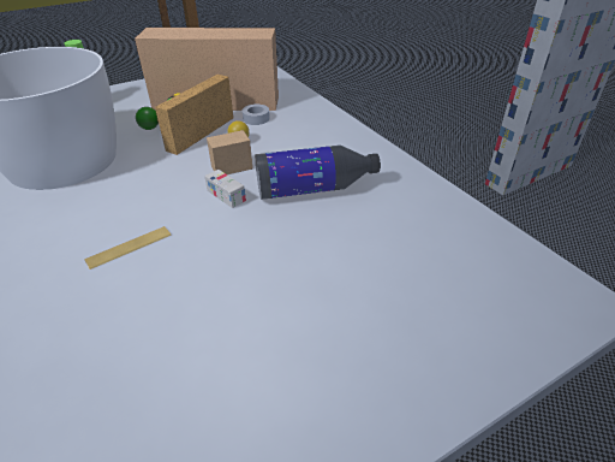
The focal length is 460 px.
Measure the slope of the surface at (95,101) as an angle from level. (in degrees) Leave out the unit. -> 87
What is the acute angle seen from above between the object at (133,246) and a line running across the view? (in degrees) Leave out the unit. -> 37
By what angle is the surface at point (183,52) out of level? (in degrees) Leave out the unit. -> 90
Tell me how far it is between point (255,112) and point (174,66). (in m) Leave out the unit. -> 0.173
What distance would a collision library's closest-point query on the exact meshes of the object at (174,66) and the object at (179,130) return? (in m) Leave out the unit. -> 0.024
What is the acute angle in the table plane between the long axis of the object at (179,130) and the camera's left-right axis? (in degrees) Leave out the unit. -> 60
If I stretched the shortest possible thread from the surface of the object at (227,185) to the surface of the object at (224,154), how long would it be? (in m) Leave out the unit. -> 0.022
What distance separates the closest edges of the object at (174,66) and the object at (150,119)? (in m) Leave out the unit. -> 0.061
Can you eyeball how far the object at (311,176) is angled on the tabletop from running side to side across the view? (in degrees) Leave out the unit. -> 11
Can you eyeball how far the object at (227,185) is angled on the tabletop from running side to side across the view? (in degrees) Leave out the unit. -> 45
